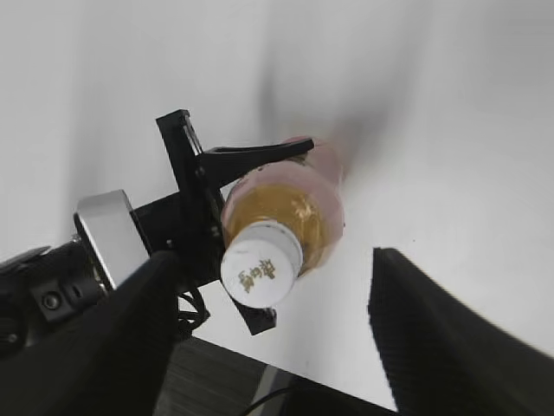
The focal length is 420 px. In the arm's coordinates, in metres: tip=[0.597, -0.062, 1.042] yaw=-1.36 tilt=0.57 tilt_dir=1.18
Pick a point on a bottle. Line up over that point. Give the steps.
Bottle: pixel (278, 250)
Where the gripper would land: (417, 188)
Offset right in the picture ≈ -0.019 m
Offset up in the picture ≈ -0.002 m
Picture right, in the arm's axes = (cos(yaw), sin(yaw)) = (cos(-1.36), sin(-1.36)) = (0.209, -0.978)
Picture up, in the arm's axes = (-sin(yaw), cos(yaw)) = (0.978, 0.209)
Move = offset right * picture right + offset up * picture up = -0.019 * (0.209, -0.978) + (-0.002) * (0.978, 0.209) = (-0.006, 0.018) m
Target = tip + move = (0.597, -0.062) + (-0.006, 0.018) = (0.591, -0.044) m
Length of the move = sqrt((-0.006)^2 + 0.018^2) = 0.019 m
Lined up to begin with (within 0.02 m)? 0.019 < 0.02, so yes
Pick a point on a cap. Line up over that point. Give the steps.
Cap: pixel (262, 259)
Where the gripper would land: (417, 188)
Offset right in the picture ≈ -0.025 m
Offset up in the picture ≈ -0.006 m
Picture right, in the arm's axes = (cos(yaw), sin(yaw)) = (cos(-1.36), sin(-1.36)) = (0.209, -0.978)
Picture up, in the arm's axes = (-sin(yaw), cos(yaw)) = (0.978, 0.209)
Move = offset right * picture right + offset up * picture up = -0.025 * (0.209, -0.978) + (-0.006) * (0.978, 0.209) = (-0.011, 0.023) m
Target = tip + move = (0.597, -0.062) + (-0.011, 0.023) = (0.586, -0.039) m
Length of the move = sqrt((-0.011)^2 + 0.023^2) = 0.025 m
Lined up to begin with (within 0.02 m)? 0.025 >= 0.02, so no
